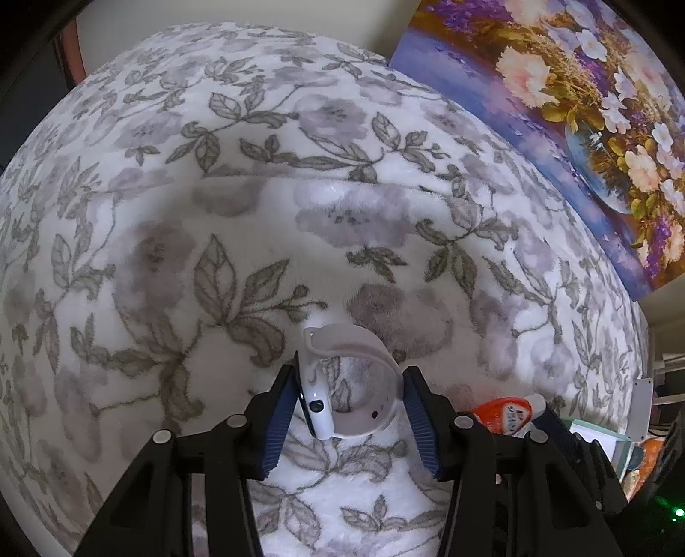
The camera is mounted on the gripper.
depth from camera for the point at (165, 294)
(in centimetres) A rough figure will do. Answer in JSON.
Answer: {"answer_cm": 12}
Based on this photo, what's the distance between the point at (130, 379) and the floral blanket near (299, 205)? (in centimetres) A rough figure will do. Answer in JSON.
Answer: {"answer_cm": 15}
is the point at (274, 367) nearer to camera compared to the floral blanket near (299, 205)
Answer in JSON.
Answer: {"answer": true}
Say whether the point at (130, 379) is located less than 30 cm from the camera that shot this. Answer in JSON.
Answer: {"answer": true}
